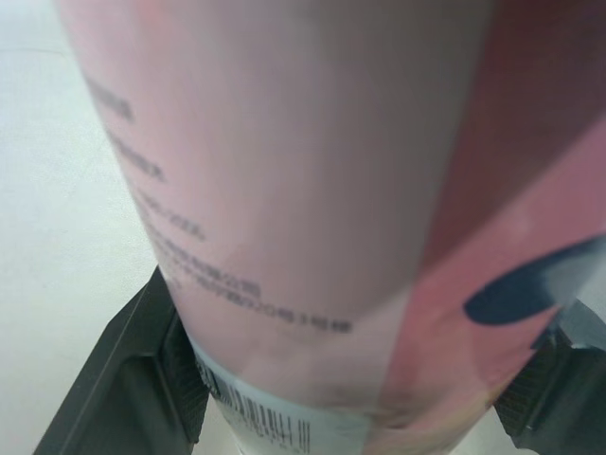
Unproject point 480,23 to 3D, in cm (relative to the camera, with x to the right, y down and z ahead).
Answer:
(1.4, -1.6, 3.0)

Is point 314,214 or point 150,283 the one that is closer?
point 314,214

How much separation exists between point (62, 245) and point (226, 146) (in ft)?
0.39

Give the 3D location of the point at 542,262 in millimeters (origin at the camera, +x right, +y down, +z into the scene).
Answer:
(31, 5, 48)

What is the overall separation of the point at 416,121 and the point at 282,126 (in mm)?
12

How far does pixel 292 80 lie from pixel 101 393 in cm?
5.2

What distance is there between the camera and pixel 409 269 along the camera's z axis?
0.143 ft

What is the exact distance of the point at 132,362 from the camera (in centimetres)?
5.7

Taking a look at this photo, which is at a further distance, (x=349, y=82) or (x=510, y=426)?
(x=510, y=426)

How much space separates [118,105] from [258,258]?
0.03 m

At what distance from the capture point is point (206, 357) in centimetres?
6.0

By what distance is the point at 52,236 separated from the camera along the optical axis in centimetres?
13.0

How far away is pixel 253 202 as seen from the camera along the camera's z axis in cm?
4.1

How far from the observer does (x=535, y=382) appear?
6.2 cm

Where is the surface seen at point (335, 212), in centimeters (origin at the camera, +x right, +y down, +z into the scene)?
(0.3, -0.1, 4.0)

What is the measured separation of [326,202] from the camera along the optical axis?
39 millimetres

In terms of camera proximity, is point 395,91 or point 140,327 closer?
point 395,91

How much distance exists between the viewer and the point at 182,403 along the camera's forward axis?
0.07m

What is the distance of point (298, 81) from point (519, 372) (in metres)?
0.06

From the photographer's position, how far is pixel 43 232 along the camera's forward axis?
0.428 ft
